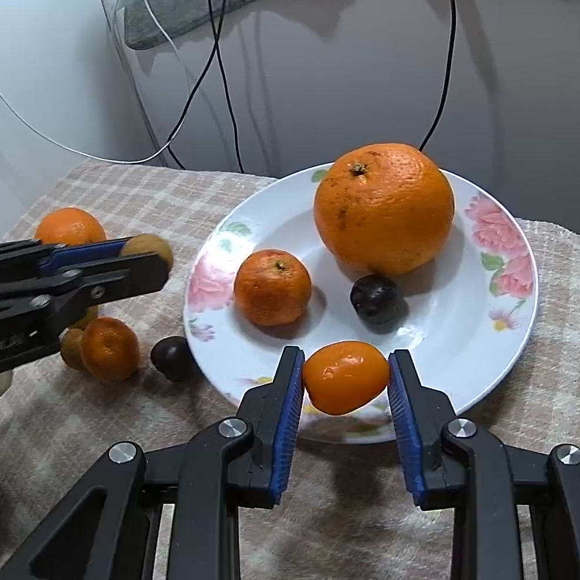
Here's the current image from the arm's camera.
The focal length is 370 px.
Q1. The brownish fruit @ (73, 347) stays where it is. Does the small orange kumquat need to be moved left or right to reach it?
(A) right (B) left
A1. (B)

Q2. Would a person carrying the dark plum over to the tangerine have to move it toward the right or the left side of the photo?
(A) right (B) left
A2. (B)

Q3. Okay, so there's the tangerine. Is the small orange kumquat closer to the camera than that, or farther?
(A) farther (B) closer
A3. (B)

